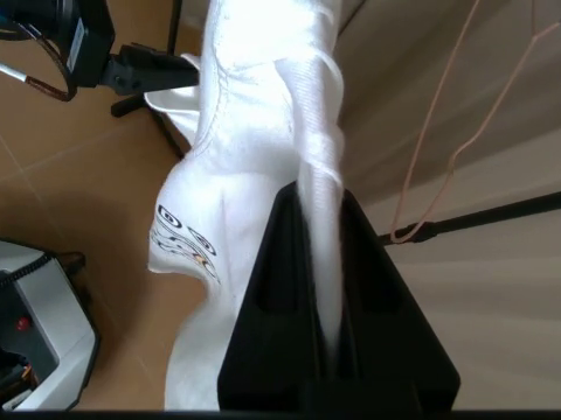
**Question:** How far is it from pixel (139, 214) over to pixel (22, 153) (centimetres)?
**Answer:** around 38.0 cm

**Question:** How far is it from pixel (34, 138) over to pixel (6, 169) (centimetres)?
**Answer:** around 12.3 cm

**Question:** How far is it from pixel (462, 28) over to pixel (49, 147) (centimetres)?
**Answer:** around 116.3 cm

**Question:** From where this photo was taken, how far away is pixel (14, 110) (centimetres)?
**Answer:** around 114.0 cm

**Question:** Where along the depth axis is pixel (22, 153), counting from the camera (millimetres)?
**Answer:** around 1130 mm

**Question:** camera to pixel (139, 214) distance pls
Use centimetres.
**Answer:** around 124.8 cm

